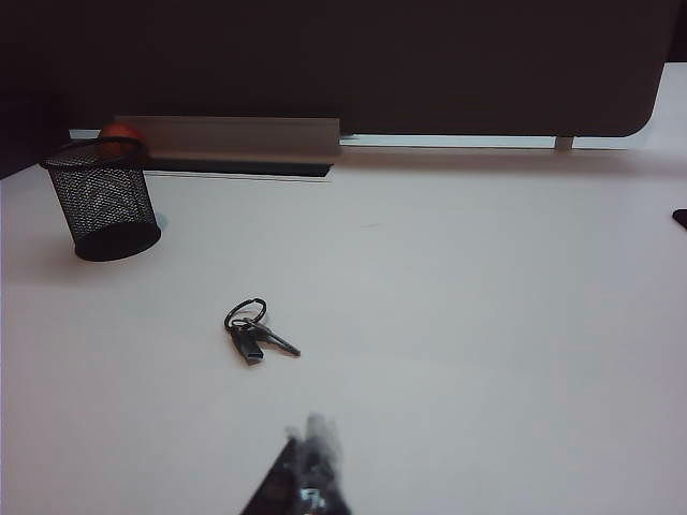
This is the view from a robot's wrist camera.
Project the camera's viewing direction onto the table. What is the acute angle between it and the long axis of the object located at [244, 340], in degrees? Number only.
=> 25
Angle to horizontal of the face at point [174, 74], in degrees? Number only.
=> 86
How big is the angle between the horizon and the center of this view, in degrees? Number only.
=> 30
